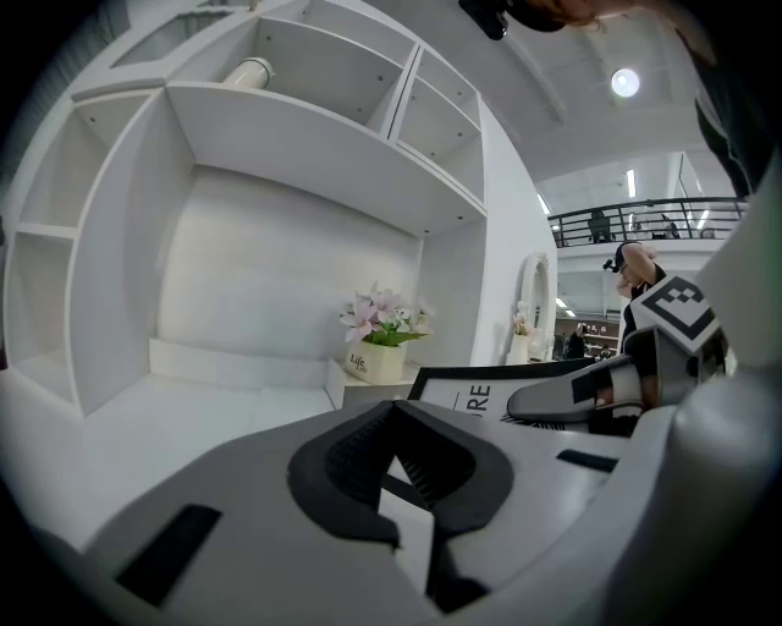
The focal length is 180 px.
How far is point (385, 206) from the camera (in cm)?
42.9
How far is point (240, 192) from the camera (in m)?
0.327
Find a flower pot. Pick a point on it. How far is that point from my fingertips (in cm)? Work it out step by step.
Where the fingertips would meet: at (403, 395), depth ≈ 11.0 cm
Flower pot: at (373, 363), depth ≈ 33.9 cm
Forward = object depth - fingertip depth = 33.9 - 11.0 = 22.9 cm
Right of the fingertips ≈ -4.0 cm
Down from the fingertips ≈ 4.6 cm
Total distance = sqrt(forward^2 + right^2 + down^2) = sqrt(22.9^2 + (-4.0)^2 + 4.6^2) = 23.7 cm
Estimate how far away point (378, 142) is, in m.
0.237
